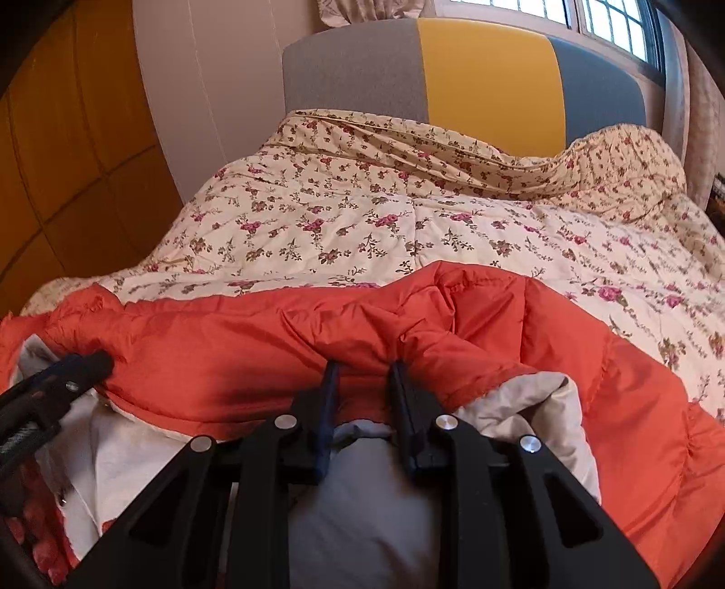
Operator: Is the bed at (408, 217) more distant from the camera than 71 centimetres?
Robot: nope
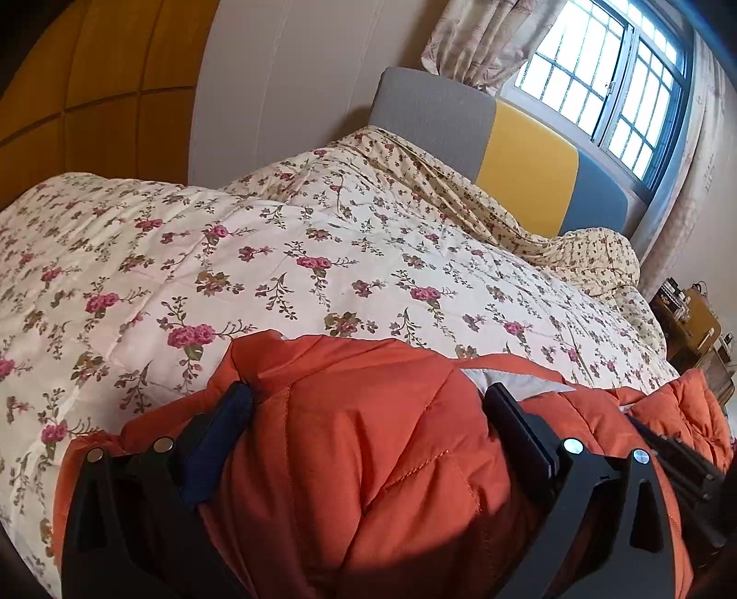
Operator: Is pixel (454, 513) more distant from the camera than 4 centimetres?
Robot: yep
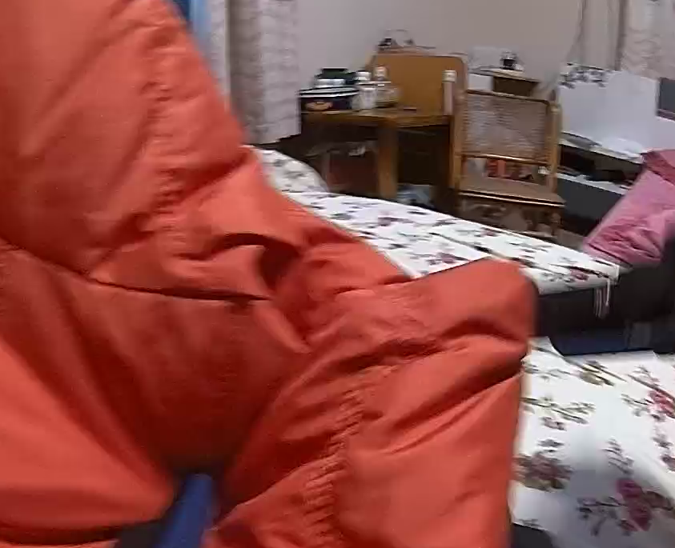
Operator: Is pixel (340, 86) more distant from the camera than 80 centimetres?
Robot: yep
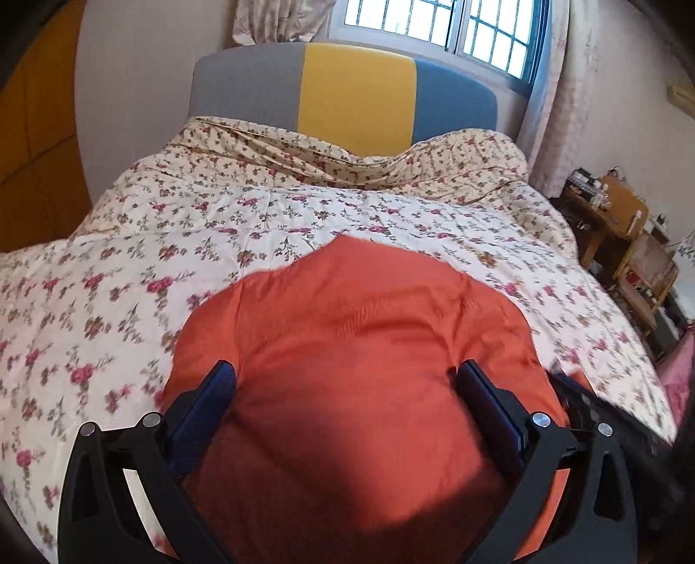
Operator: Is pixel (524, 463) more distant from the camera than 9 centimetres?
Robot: nope
